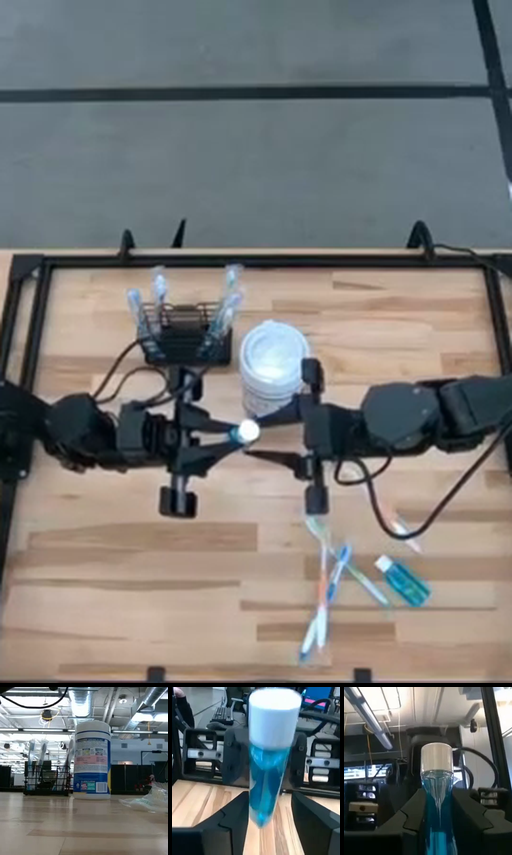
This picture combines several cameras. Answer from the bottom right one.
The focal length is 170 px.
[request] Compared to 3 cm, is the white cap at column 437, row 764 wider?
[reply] No
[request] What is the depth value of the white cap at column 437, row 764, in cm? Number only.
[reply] 10
